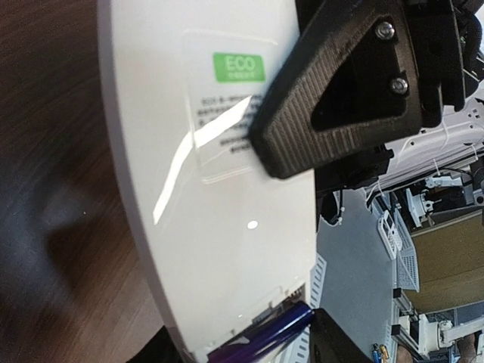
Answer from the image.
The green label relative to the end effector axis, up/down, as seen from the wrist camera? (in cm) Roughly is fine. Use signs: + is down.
-9
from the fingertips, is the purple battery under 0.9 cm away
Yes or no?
no
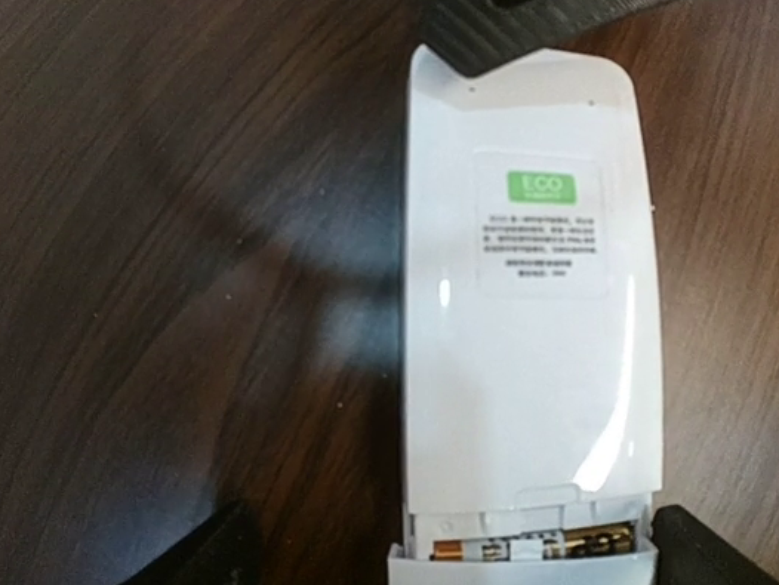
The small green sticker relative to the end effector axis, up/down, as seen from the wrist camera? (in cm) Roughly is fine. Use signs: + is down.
-6
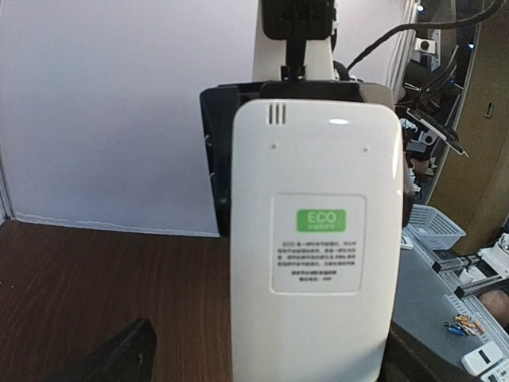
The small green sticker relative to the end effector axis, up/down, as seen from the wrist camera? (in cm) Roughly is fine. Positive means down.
-5
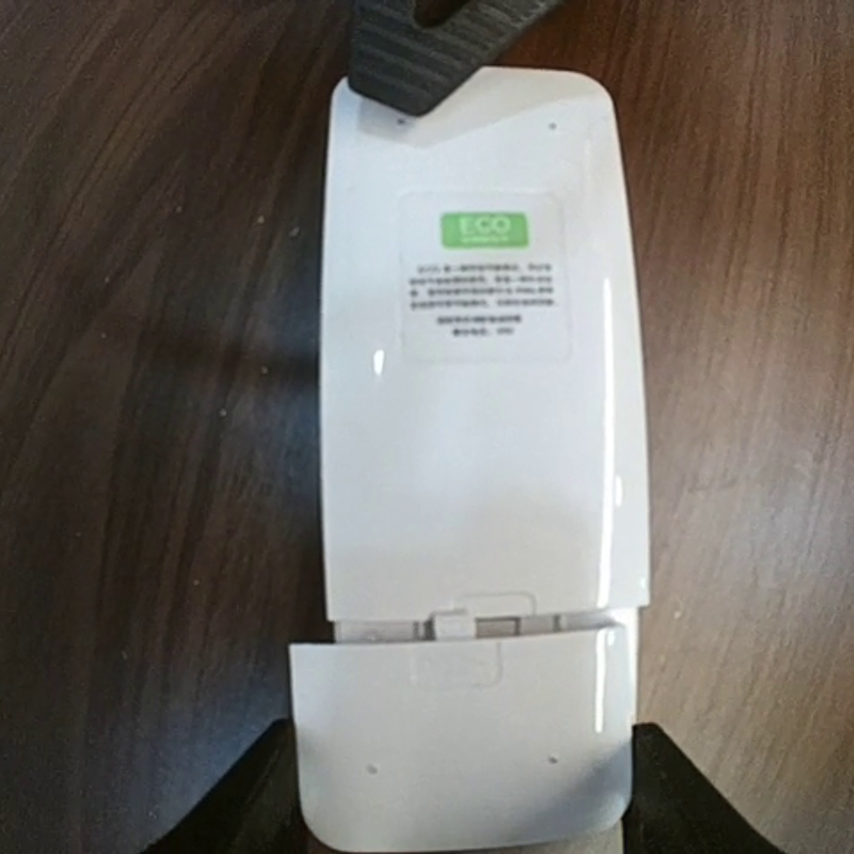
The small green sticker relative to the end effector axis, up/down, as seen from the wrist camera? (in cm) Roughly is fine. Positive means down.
-8
